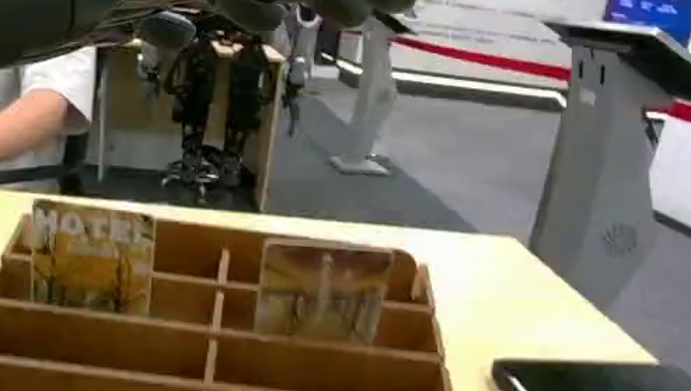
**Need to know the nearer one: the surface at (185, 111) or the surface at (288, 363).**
surface at (288, 363)

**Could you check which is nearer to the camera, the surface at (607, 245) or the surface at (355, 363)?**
surface at (355, 363)

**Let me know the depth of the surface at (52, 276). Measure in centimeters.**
25.0

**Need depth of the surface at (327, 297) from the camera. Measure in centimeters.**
25.7

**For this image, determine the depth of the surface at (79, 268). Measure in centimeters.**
25.0

